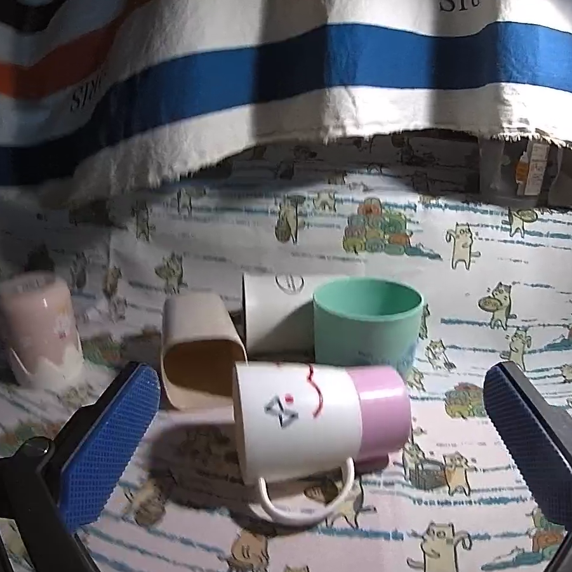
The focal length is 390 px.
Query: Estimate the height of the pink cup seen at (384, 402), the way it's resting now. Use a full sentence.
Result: As it sits, the pink cup seen at (384, 402) is 0.070 m tall.
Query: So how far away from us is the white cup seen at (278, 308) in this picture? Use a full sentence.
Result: The camera is separated from the white cup seen at (278, 308) by 0.354 m.
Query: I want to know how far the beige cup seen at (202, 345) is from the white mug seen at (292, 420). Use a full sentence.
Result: Measured point to point, the beige cup seen at (202, 345) and the white mug seen at (292, 420) are 0.186 m apart.
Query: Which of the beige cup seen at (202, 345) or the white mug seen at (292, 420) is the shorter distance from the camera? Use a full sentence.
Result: The beige cup seen at (202, 345) and the white mug seen at (292, 420) differ in depth, and the closer of them is the white mug.
